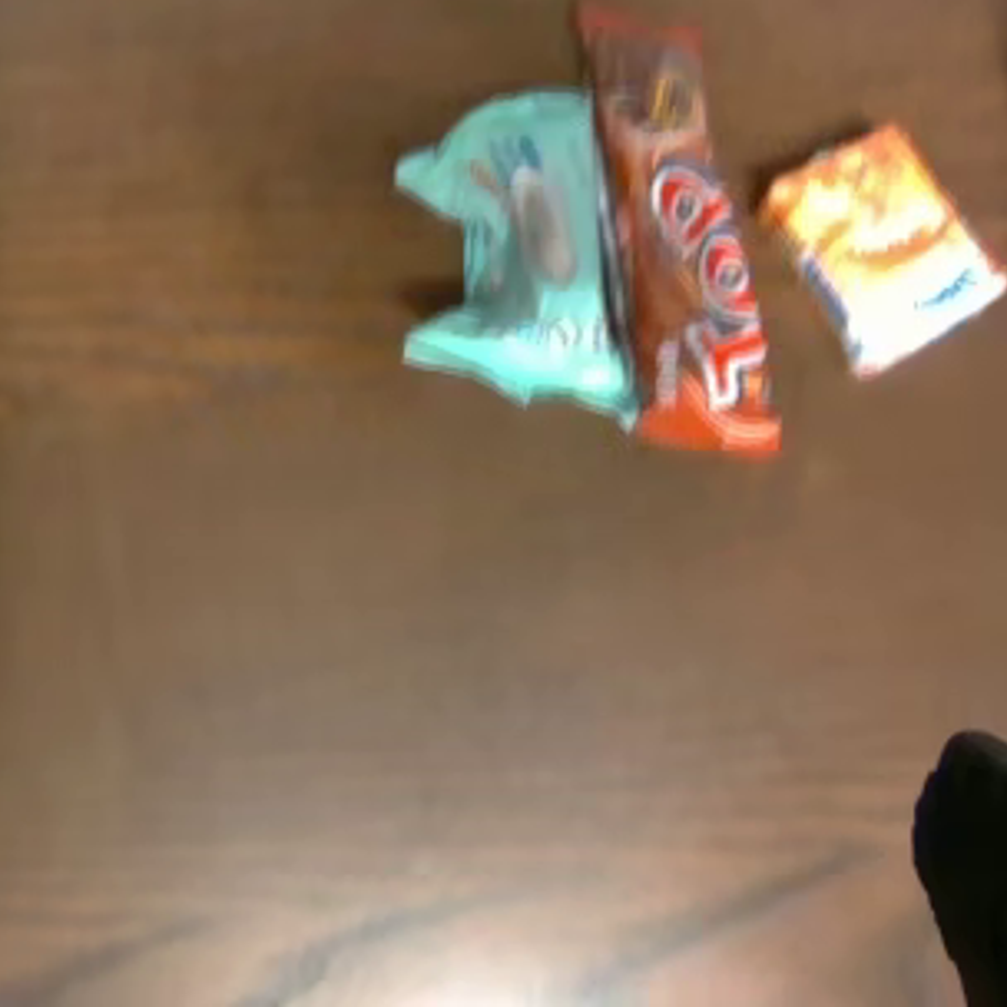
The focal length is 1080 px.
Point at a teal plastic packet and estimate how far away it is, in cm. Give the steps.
Position in the image: (511, 177)
Opposite edges: (481, 106), (523, 401)
Size in pixels = √((523 - 481)² + (401 - 106)²) = 298 px
True size ≈ 10.7 cm
Depth = focal length · true size / size in pixels = 1080 · 10.7 / 298 = 38.8 cm
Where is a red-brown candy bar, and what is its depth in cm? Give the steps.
Position in the image: (690, 306)
Opposite edges: (613, 239), (735, 222)
Size in pixels = √((735 - 613)² + (239 - 222)²) = 123 px
True size ≈ 4.2 cm
Depth = focal length · true size / size in pixels = 1080 · 4.2 / 123 = 36.9 cm
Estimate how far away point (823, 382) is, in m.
0.384
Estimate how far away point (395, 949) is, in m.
0.354
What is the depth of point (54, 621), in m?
0.382
